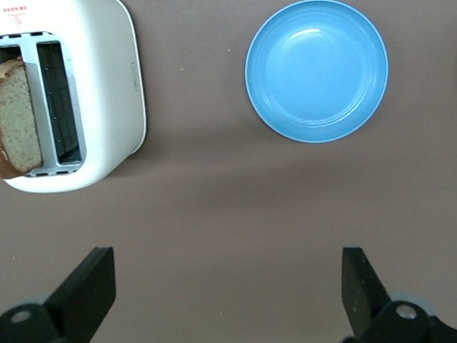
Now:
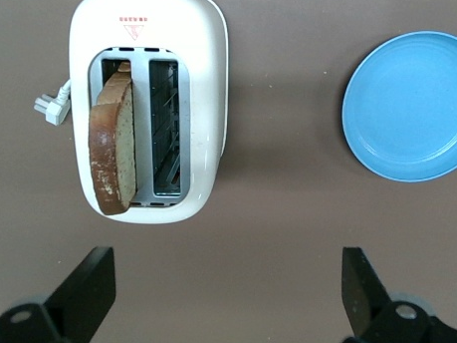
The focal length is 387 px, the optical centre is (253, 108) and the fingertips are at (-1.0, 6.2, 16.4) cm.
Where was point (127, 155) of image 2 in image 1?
[20, 126]
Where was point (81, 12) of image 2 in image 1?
out of view
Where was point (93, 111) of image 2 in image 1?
out of view
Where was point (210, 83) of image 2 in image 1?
[93, 57]
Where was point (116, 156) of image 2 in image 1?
out of view
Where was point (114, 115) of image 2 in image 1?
out of view
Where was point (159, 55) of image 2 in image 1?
[44, 38]
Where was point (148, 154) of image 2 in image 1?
[47, 127]
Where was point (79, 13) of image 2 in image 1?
out of view
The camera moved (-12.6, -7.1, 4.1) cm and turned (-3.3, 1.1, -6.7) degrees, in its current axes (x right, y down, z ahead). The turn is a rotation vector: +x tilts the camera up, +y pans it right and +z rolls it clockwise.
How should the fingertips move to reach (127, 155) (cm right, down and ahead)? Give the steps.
Match in image 1: (20, 126)
Lens distortion: small
Without the rotation = (20, 126) rotated by (3.3, -1.1, 6.7) degrees = (10, 76)
Disparity in x = 10 − 127 = -117 px
Pixels from centre = 10 − 253 = -243 px
Depth = (focal length × move right − pixels from centre × move ahead) / disparity = (387 × (-12.6) − (-243) × 4.1) / (-117) = (-4876.2 − (-996.3)) / (-117) = -3879.9 / (-117) = 33.2 cm
Right of the camera = (x − centre x) × depth / focal length = (127 − 253) × 33.2 / 387 = -10.8 cm
Down from the camera = (y − centre y) × depth / focal length = (155 − 108) × 33.2 / 387 = 4.0 cm
Offset = (right, down, depth) − fingertips = (-10.8, 4.0, 33.2) − (-1.0, 6.2, 16.4) = (-9.8, -2.2, 16.8) cm
Between the fingers? no
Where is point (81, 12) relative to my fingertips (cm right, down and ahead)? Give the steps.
Match in image 1: out of view, so can't triangulate
Estimated depth ≈ 32.4 cm
Right of the camera ≈ -14.6 cm
Down from the camera ≈ -8.1 cm
Offset = (right, down, depth) − fingertips = (-14.6, -8.1, 32.4) − (-1.0, 6.2, 16.4) = (-13.6, -14.3, 16.0) cm
Between the fingers? no
